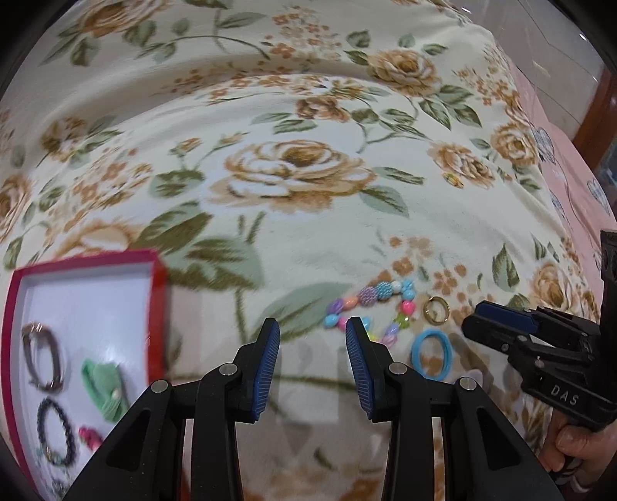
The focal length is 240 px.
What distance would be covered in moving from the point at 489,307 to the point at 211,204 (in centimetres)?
25.2

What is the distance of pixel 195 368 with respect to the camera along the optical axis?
130mm

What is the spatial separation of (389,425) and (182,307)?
6.46 inches

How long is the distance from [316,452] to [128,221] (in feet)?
0.82

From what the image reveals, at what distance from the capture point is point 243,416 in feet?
0.21

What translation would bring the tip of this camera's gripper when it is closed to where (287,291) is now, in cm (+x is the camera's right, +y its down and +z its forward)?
(-1.7, -1.5, 3.6)

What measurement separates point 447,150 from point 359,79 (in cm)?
22.7

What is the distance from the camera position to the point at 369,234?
196mm

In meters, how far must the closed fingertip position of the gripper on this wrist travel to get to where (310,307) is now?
0.03

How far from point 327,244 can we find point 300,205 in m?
0.04

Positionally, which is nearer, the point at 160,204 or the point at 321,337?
the point at 321,337

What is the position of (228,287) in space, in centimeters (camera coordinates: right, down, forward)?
(-6.1, 1.7, 16.4)

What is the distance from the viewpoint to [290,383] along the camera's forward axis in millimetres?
135

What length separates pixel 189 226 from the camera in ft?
0.60

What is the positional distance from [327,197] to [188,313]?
0.15 meters

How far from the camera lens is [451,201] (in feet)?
0.79

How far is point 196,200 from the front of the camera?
19.6 cm

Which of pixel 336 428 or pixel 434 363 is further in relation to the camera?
pixel 434 363

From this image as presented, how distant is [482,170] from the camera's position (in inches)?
12.12

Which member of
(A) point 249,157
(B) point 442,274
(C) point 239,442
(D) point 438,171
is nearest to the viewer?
(C) point 239,442

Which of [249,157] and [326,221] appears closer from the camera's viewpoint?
[326,221]

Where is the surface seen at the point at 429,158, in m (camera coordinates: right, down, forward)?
(0.167, -0.151, 0.285)

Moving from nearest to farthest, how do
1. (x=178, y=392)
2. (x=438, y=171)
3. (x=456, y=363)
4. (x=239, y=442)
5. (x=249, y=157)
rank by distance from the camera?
1. (x=178, y=392)
2. (x=239, y=442)
3. (x=456, y=363)
4. (x=249, y=157)
5. (x=438, y=171)

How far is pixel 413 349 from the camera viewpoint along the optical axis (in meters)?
0.15

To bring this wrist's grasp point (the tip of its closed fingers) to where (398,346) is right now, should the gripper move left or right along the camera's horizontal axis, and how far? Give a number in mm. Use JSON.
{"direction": "right", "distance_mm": 61}

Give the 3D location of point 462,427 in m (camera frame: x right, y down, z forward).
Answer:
(0.045, 0.049, 0.047)

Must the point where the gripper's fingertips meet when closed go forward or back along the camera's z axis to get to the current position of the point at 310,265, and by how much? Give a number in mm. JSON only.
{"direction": "forward", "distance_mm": 47}
